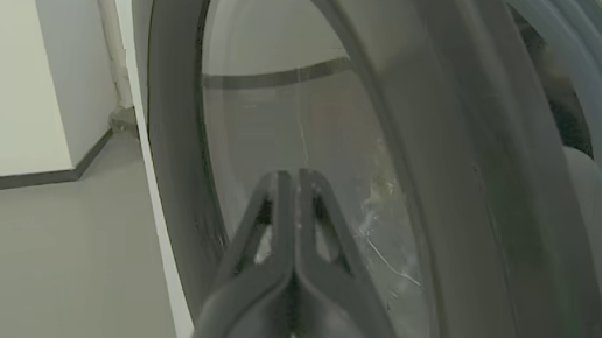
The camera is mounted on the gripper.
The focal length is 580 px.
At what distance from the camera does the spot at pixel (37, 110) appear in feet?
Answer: about 4.4ft
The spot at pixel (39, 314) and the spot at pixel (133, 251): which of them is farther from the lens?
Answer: the spot at pixel (133, 251)
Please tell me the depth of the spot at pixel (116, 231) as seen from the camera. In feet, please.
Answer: about 4.1ft
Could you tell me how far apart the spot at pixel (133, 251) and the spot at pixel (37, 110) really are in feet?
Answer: about 1.5ft
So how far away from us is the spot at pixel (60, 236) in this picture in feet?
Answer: about 4.0ft
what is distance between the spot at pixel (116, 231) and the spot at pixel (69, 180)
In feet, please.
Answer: about 1.1ft
